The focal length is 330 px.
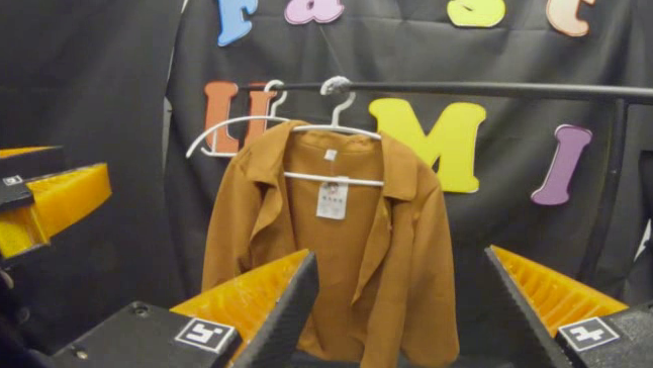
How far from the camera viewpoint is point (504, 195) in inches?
33.95

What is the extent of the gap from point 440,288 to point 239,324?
54.7 centimetres

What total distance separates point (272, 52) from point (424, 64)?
51.6 centimetres

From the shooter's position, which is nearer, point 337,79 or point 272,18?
point 337,79

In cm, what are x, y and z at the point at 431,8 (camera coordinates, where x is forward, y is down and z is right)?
(86.3, -63.5, 31.8)

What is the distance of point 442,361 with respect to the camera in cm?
59.7

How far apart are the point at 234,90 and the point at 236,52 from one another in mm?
166

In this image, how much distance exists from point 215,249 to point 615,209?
1.10 meters

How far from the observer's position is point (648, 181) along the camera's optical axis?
63.0 centimetres

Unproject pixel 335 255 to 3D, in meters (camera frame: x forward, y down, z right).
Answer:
(0.621, 0.157, 0.012)

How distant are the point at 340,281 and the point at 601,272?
90.7cm

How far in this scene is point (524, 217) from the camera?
34.45 inches

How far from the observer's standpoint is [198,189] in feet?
3.86

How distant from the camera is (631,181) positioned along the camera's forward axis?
680 mm

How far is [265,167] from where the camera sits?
1.783 ft

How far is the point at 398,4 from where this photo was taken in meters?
0.90

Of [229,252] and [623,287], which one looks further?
[623,287]

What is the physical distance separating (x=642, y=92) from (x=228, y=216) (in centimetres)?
64.7

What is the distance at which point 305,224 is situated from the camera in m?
0.62

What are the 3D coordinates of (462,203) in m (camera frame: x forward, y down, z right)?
(0.904, 0.076, 0.395)
